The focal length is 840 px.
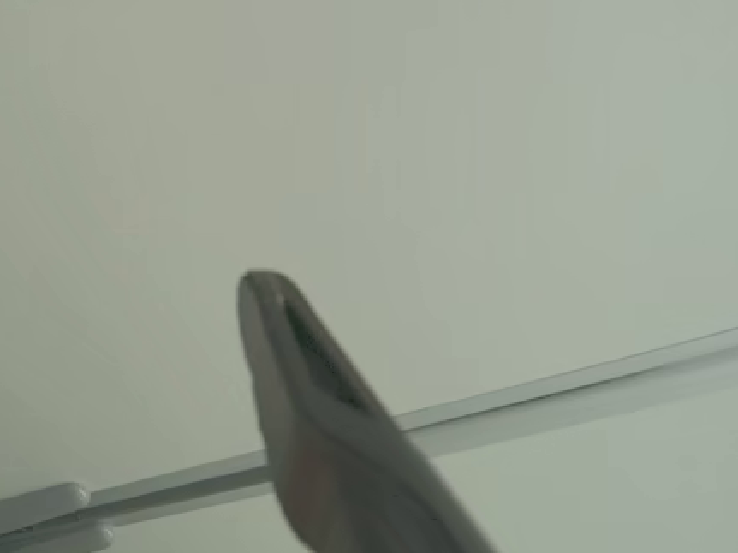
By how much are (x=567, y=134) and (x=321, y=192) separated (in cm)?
19.9

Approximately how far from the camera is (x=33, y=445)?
0.83 m

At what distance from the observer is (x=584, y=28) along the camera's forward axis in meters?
0.69

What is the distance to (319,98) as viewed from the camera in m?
0.67

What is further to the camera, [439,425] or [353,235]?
[439,425]

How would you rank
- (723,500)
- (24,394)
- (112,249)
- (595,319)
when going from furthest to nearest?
(723,500), (595,319), (24,394), (112,249)

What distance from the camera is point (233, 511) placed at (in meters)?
0.95

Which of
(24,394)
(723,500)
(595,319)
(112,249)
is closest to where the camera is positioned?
(112,249)

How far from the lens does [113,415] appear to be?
0.82 m

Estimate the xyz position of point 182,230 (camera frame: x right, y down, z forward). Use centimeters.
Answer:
(-15.6, -3.9, 70.8)

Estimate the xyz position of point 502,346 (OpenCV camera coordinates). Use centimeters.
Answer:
(12.0, 6.6, 87.4)

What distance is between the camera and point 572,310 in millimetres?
864

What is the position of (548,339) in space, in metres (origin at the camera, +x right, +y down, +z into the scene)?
(0.162, 0.059, 0.880)

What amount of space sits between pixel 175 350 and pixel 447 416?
0.961ft

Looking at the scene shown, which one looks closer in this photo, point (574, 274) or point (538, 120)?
point (538, 120)

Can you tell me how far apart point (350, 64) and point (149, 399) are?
386 mm

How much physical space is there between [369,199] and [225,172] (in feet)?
0.41

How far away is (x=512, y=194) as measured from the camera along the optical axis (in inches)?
30.16

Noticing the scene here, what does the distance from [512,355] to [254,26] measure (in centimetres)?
43.0

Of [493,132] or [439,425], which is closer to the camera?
[493,132]

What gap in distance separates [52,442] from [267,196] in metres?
0.36

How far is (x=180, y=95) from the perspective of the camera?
633 millimetres

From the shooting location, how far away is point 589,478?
1008 mm
